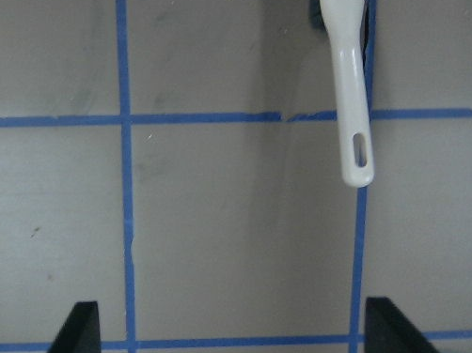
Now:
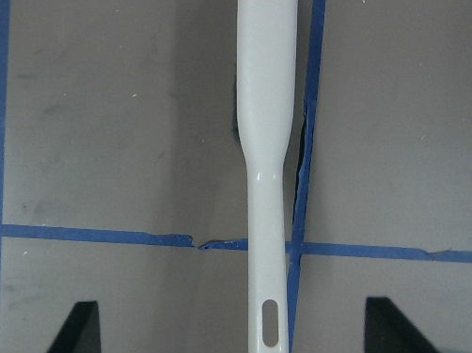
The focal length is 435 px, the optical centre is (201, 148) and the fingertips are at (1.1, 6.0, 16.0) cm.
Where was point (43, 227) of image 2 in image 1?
[163, 114]
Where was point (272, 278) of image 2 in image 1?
[358, 118]
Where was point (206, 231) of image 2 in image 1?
[292, 107]
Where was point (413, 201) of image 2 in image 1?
[460, 68]
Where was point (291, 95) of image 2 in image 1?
out of view
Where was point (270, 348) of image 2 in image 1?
[361, 168]
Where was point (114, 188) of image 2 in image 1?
[216, 77]
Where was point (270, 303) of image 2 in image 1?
[358, 136]
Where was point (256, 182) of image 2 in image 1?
[339, 49]
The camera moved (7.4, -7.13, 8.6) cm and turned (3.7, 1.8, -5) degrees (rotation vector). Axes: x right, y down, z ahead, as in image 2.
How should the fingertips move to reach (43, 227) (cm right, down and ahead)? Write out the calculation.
In image 1: (163, 114)
Lens distortion: small
Without the rotation = (163, 114) rotated by (-3.7, -1.8, 5) degrees = (151, 138)
Shift in x = 151 - 43 = 108 px
Pixels from centre = 151 - 201 = -50 px
Depth = (focal length × move right - pixels from centre × move ahead) / shift = (435 × 7.4 - (-50) × 8.6) / 108 = (3219 - (-430)) / 108 = 3649 / 108 = 33.8 cm
Right of the camera = (x - centre x) × depth / focal length = (43 - 201) × 33.8 / 435 = -12.3 cm
Down from the camera = (y - centre y) × depth / focal length = (227 - 148) × 33.8 / 435 = 6.1 cm
Offset = (right, down, depth) - fingertips = (-12.3, 6.1, 33.8) - (1.1, 6.0, 16.0) = (-13.4, 0.1, 17.8) cm
Between the fingers? no
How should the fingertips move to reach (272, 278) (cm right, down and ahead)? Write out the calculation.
In image 1: (358, 118)
Lens distortion: small
Without the rotation = (358, 118) rotated by (-3.7, -1.8, 5) degrees = (343, 159)
Shift in y = 159 - 278 = -119 px
Pixels from centre = 159 - 148 = 11 px
Depth = (focal length × move down - pixels from centre × move ahead) / shift = (435 × (-7.13) - 11 × 8.6) / (-119) = (-3101.55 - 94.6) / (-119) = -3196.15 / (-119) = 26.9 cm
Right of the camera = (x - centre x) × depth / focal length = (272 - 201) × 26.9 / 435 = 4.4 cm
Down from the camera = (y - centre y) × depth / focal length = (278 - 148) × 26.9 / 435 = 8.0 cm
Offset = (right, down, depth) - fingertips = (4.4, 8.0, 26.9) - (1.1, 6.0, 16.0) = (3.3, 2.0, 10.9) cm
Between the fingers? no
